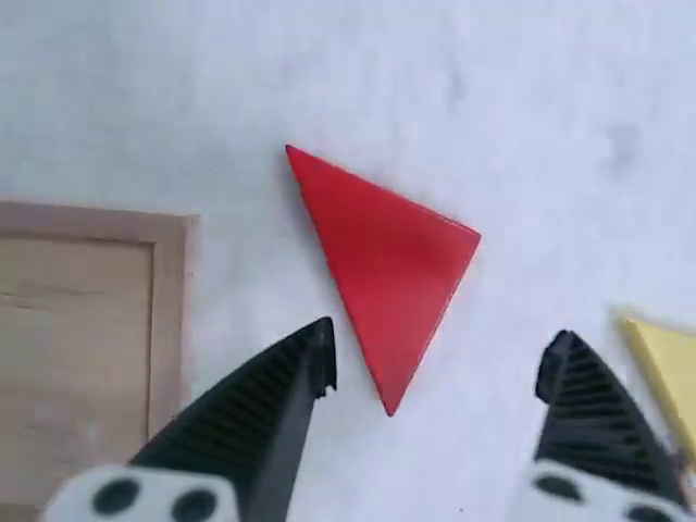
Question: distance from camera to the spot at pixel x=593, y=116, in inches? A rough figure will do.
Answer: 6 in

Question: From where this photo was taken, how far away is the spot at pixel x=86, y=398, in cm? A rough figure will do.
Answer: 17 cm

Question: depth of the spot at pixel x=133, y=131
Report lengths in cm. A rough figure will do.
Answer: 16 cm

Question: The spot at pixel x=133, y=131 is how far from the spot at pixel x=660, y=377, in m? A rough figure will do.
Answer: 0.19 m

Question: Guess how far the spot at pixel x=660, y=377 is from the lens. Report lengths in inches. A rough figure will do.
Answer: 6 in

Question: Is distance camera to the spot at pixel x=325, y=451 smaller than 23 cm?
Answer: Yes

